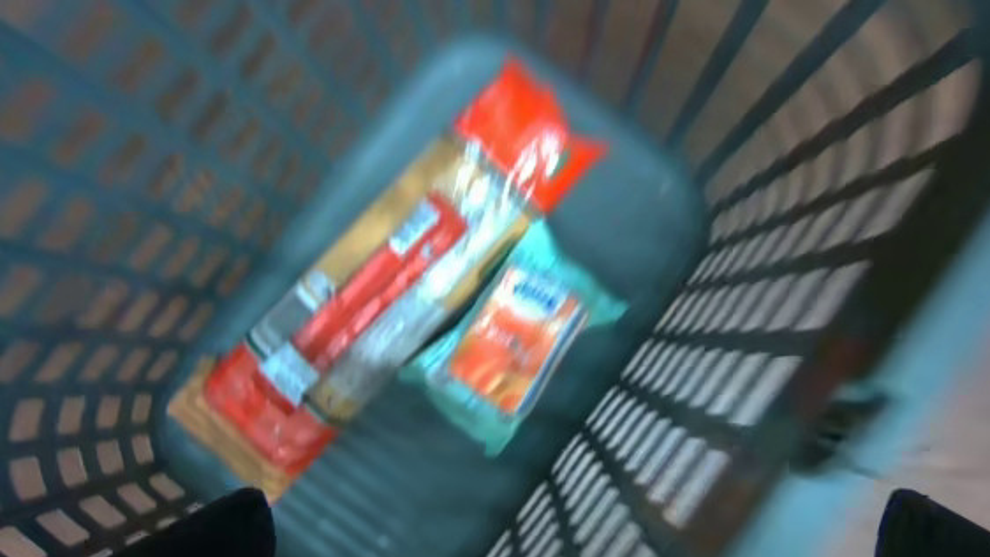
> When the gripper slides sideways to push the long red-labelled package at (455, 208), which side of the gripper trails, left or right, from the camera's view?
Right.
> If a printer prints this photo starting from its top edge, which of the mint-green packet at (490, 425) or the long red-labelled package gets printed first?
The long red-labelled package.
